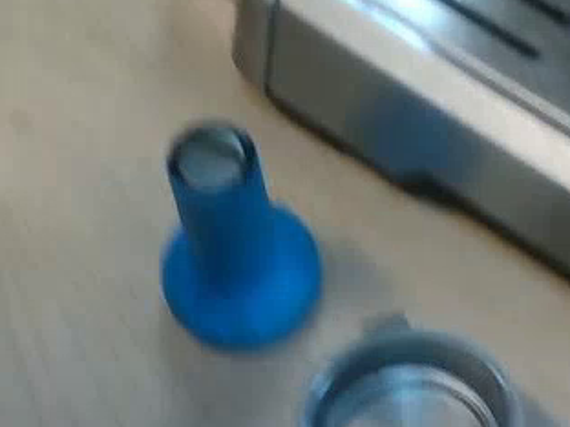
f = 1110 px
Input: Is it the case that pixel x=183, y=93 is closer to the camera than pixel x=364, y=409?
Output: No
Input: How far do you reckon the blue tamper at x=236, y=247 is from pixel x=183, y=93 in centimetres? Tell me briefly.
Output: 10.2 centimeters or so.
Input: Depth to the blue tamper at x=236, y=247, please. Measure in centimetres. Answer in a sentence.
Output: It's roughly 31.6 centimeters from the lens.
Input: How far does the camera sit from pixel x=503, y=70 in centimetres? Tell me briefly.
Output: 32.3 centimeters, roughly.
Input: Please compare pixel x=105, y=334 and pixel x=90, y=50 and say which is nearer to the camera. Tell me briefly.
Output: Closer: pixel x=105, y=334
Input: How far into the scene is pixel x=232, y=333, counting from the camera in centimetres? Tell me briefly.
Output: Close to 33.8 centimeters.
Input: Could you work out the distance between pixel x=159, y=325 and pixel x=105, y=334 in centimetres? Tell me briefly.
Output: Roughly 1.8 centimeters in a straight line.
